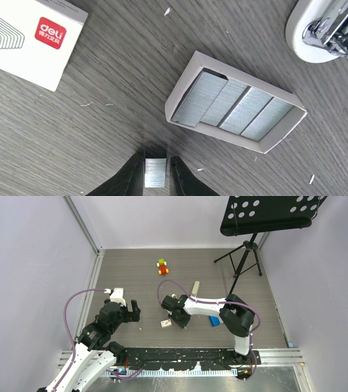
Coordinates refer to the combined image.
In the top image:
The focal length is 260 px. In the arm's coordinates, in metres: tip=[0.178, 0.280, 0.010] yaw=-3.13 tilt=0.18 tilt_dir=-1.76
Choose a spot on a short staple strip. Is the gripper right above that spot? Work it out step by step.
Short staple strip: pixel (155, 172)
Spot straight below the gripper: (155, 157)
Offset right in the picture ≈ 0.001 m
Offset up in the picture ≈ -0.010 m
Picture right, in the arm's axes = (cos(yaw), sin(yaw)) = (cos(-3.13), sin(-3.13)) = (-1.000, -0.012)
Picture up, in the arm's axes = (-sin(yaw), cos(yaw)) = (0.012, -1.000)
Move = offset right × picture right + offset up × picture up = 0.001 × (-1.000, -0.012) + (-0.010) × (0.012, -1.000) = (-0.001, 0.010) m
Target = tip + move = (0.178, 0.280) + (-0.001, 0.010) = (0.177, 0.290) m
Length of the move = √((-0.001)² + 0.010²) = 0.010 m
Lined up (within 0.02 m)? 0.010 < 0.02, so yes
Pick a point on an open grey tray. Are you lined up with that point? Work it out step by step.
Open grey tray: pixel (183, 91)
Spot straight below the gripper: (155, 157)
Offset right in the picture ≈ 0.012 m
Offset up in the picture ≈ 0.054 m
Picture right, in the arm's axes = (cos(yaw), sin(yaw)) = (cos(-3.13), sin(-3.13)) = (-1.000, -0.012)
Picture up, in the arm's axes = (-sin(yaw), cos(yaw)) = (0.012, -1.000)
Move = offset right × picture right + offset up × picture up = 0.012 × (-1.000, -0.012) + 0.054 × (0.012, -1.000) = (-0.011, -0.054) m
Target = tip + move = (0.178, 0.280) + (-0.011, -0.054) = (0.167, 0.226) m
Length of the move = √((-0.011)² + (-0.054)²) = 0.055 m
Lined up (within 0.02 m)? 0.055 ≥ 0.02, so no
